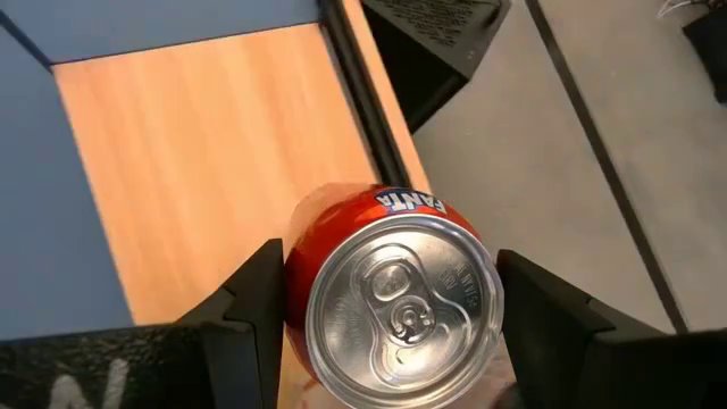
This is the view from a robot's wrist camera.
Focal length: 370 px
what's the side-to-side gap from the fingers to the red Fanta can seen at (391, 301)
Left: 0.5 cm.
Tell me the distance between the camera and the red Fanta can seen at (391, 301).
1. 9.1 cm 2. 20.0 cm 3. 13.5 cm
1
